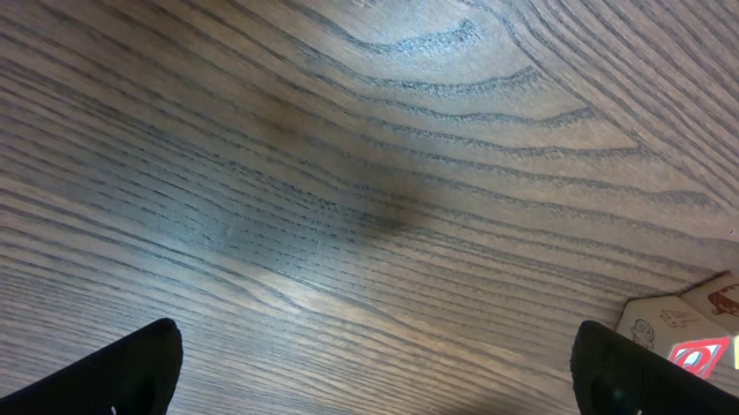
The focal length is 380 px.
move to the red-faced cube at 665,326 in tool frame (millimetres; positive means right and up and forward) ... (146, -61, 68)
